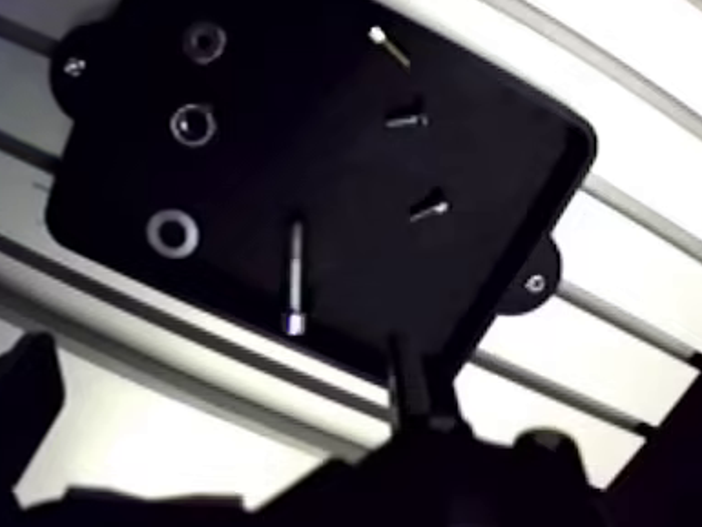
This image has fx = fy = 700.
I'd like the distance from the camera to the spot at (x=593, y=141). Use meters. 0.272m
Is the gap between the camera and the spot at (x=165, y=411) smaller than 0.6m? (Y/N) Y
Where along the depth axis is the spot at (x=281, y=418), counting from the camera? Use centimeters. 35.0cm
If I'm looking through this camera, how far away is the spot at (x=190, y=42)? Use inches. 10.5in
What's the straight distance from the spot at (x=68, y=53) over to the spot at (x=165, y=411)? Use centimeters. 17.7cm
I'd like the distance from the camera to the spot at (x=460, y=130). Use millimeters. 286mm
